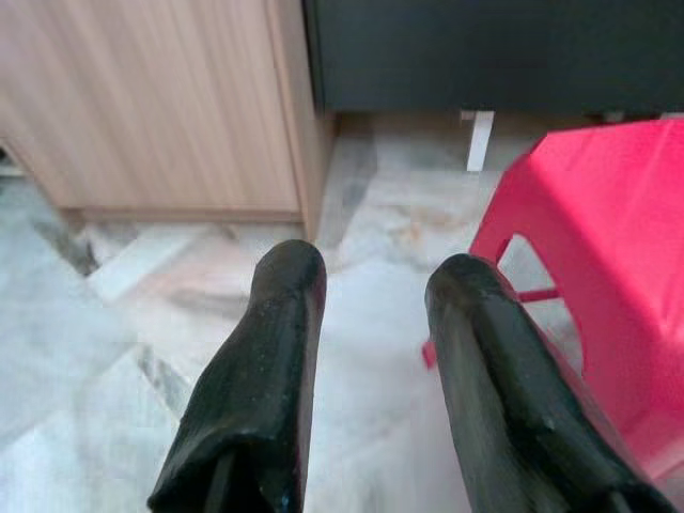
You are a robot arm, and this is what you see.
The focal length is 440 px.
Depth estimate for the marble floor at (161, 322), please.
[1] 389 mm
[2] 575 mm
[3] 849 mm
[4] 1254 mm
3
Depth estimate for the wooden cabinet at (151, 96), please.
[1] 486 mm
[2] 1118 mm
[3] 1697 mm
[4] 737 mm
4
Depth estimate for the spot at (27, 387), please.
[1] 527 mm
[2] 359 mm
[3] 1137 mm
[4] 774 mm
4
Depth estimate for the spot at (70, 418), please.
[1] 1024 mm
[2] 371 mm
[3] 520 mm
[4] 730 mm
4
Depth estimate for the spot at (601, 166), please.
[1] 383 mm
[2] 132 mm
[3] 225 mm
1
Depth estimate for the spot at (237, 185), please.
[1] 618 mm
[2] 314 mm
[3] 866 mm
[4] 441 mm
3
